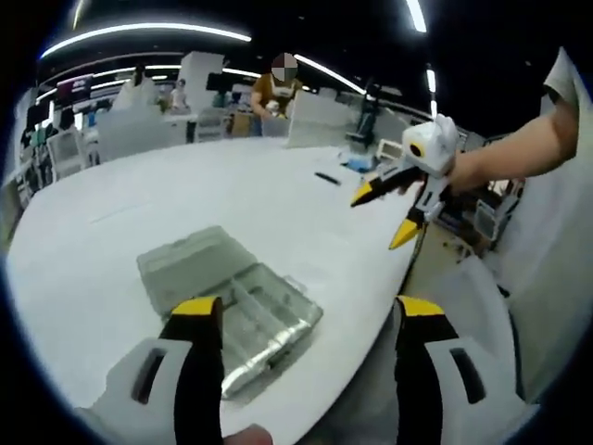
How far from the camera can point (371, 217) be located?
0.564 m

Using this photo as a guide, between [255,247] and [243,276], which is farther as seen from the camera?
[255,247]

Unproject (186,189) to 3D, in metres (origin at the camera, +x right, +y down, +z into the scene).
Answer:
(-0.343, -0.077, 0.498)

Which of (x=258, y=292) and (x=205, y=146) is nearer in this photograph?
(x=258, y=292)

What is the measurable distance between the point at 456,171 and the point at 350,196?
1.476 ft

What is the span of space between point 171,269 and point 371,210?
0.557 m

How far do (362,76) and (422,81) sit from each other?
1.471 meters

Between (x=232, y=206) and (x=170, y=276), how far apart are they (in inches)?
10.58

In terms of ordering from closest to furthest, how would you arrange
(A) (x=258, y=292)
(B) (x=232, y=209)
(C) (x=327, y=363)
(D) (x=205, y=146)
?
(C) (x=327, y=363)
(A) (x=258, y=292)
(B) (x=232, y=209)
(D) (x=205, y=146)

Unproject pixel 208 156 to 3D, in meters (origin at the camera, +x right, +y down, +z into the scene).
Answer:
(-0.438, -0.274, 0.800)

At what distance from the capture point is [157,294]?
0.187m

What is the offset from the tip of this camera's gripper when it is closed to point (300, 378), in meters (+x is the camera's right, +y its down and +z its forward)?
(-0.002, 0.141, 0.049)

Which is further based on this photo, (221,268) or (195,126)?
(195,126)

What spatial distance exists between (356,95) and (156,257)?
5.198 metres

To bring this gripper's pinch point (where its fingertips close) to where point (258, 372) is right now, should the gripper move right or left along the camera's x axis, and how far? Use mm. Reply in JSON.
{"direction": "left", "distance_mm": 42}

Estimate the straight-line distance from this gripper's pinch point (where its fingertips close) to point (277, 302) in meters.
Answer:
0.130

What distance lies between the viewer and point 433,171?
0.231 meters

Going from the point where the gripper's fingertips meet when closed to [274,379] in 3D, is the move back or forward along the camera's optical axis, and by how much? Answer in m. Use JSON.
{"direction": "forward", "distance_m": 0.043}

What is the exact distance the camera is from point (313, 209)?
533 mm

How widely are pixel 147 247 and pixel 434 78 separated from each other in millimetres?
5321

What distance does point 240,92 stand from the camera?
3504mm

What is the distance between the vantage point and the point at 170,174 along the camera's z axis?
22.38 inches

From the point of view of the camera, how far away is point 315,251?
1.266 feet

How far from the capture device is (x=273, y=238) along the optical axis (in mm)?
394

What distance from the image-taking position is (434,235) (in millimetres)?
2367

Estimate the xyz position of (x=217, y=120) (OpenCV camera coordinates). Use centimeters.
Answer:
(-133.8, -147.1, 255.5)

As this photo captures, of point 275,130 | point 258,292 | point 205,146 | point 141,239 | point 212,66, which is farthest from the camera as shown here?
point 212,66
